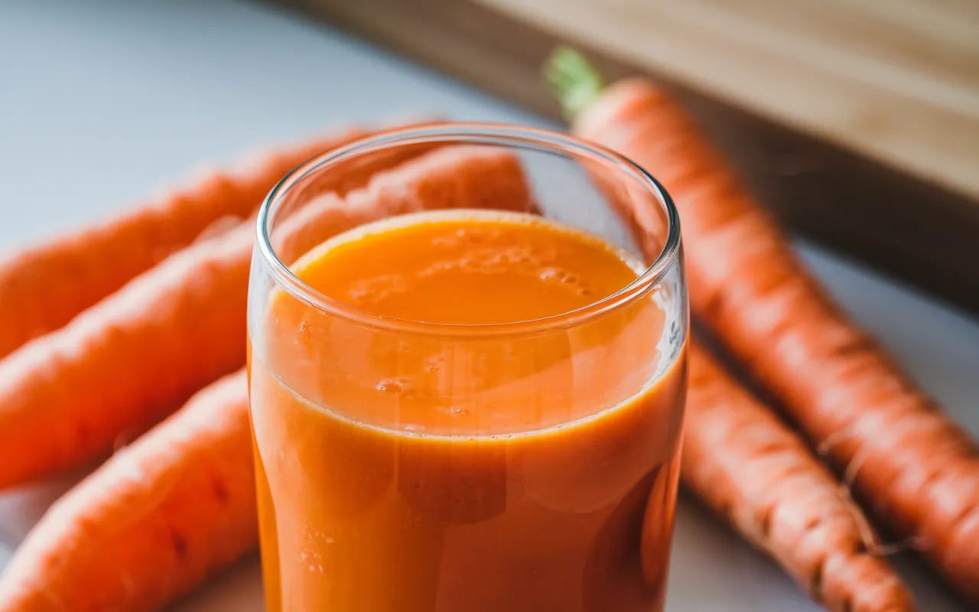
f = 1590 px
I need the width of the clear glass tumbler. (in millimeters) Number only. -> 77
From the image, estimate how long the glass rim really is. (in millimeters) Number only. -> 71
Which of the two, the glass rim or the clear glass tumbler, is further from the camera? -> glass rim
